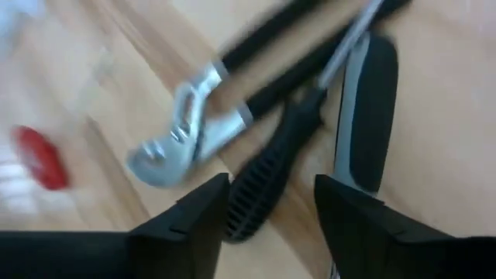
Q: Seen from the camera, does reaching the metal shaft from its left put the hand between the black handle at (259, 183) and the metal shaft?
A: yes
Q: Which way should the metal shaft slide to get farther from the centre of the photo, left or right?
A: right
